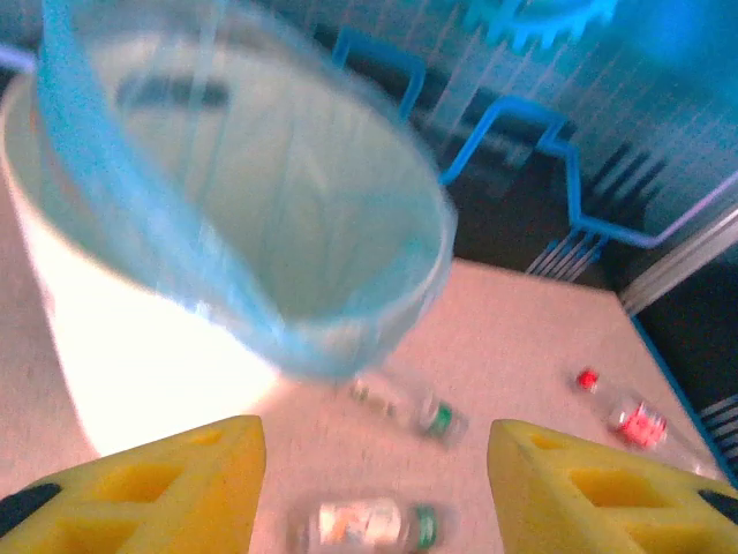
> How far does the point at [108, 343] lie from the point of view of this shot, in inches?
I'd say 8.6 in.
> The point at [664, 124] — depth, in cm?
64.6 cm from the camera.
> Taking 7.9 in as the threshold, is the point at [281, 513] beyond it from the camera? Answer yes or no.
Yes.
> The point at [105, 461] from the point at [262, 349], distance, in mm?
I get 122 mm.
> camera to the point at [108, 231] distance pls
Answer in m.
Its depth is about 0.179 m.
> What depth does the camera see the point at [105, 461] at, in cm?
7.0 cm.
